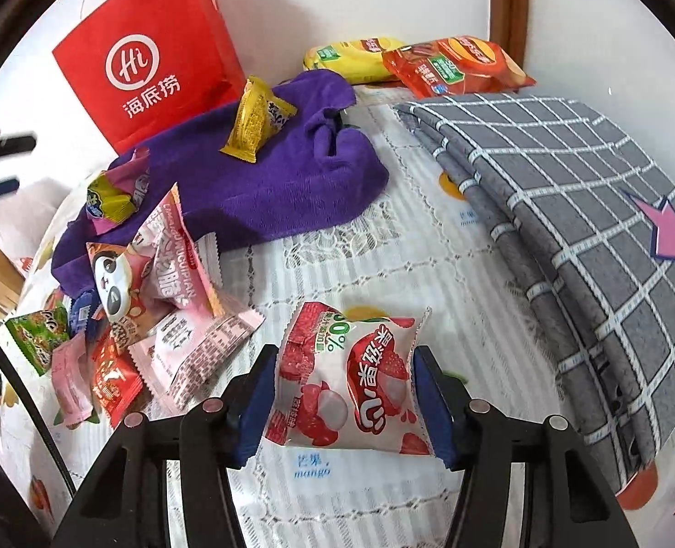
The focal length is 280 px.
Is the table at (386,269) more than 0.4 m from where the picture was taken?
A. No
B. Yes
A
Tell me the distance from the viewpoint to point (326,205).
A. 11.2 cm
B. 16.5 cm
B
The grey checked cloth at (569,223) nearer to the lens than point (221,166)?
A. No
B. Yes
B
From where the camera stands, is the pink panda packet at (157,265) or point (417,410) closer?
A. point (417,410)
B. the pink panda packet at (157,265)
A
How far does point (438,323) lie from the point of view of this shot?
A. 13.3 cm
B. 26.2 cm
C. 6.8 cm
A
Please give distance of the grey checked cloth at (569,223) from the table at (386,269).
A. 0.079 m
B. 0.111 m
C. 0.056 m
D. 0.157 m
B
